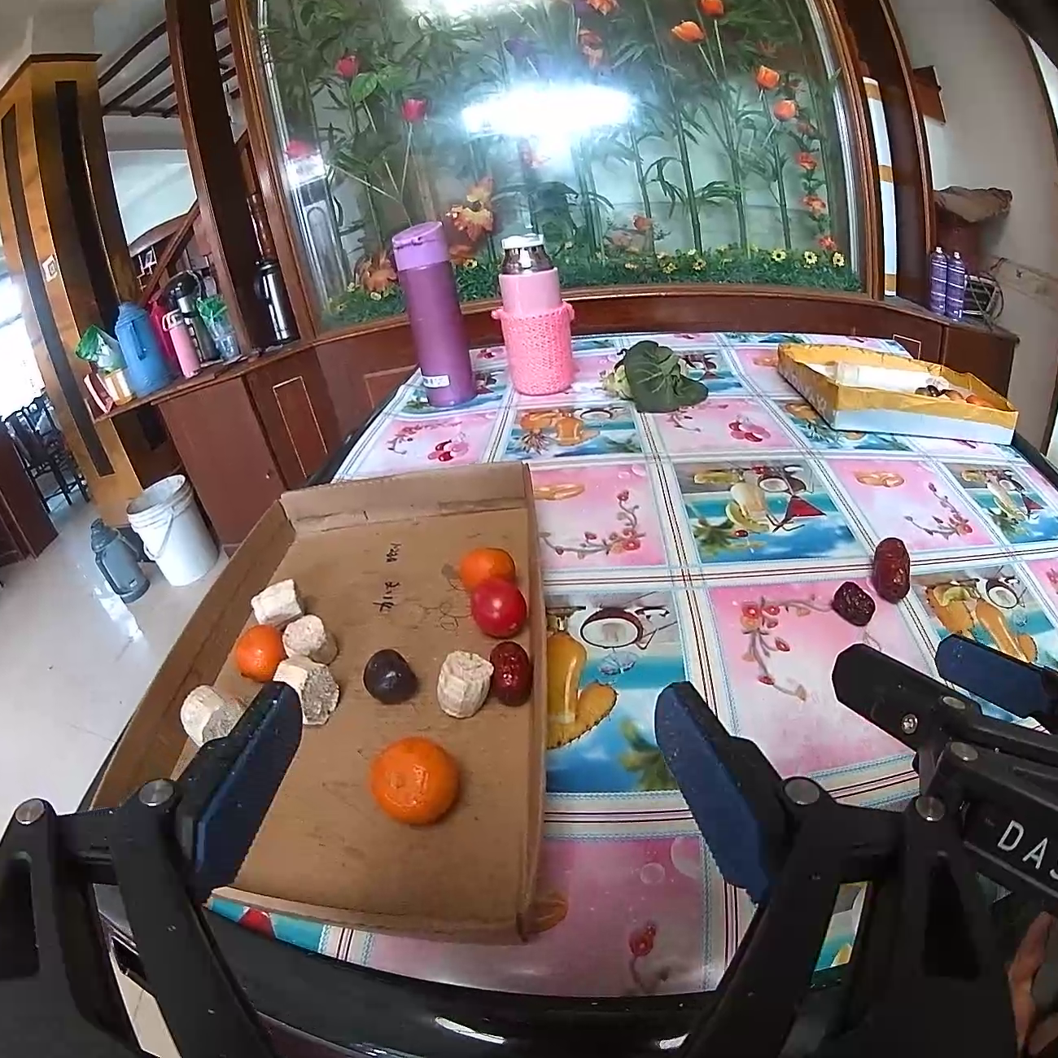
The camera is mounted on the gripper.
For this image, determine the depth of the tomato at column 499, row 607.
25.7 centimetres
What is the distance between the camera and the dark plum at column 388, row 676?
23.4 centimetres
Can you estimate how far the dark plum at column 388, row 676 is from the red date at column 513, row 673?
6.0 centimetres
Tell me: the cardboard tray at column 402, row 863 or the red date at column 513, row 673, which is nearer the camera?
the cardboard tray
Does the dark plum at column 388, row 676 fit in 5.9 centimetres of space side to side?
yes
